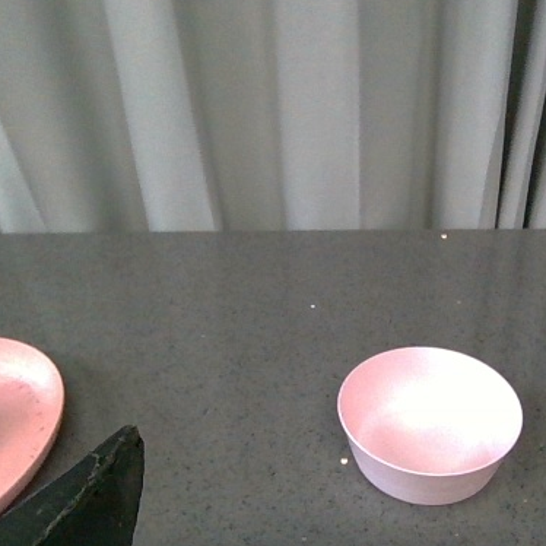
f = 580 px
the bowl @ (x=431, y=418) ahead of fingertips along the gripper's pointing direction (mm): 263
side offset from the gripper to the bowl (mm): right by 62
